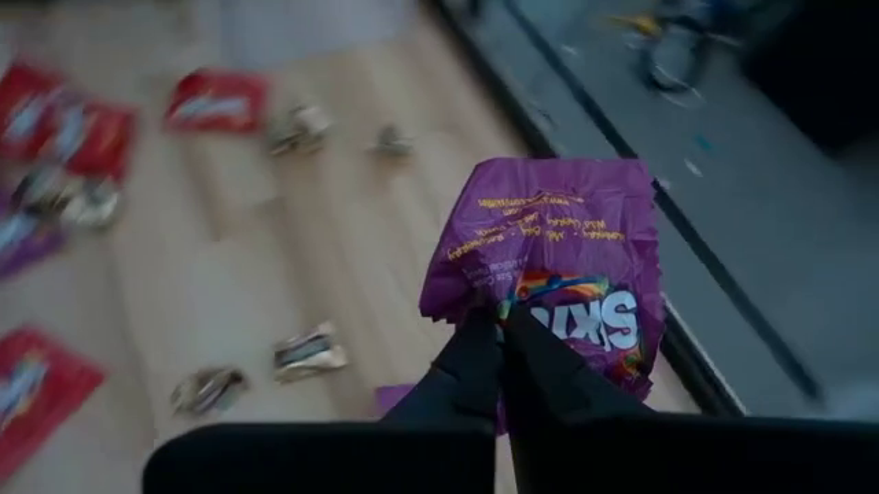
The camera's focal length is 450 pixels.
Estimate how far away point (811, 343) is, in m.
1.462
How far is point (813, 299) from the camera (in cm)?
154.8
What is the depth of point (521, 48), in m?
1.880
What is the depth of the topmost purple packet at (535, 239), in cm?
11.7
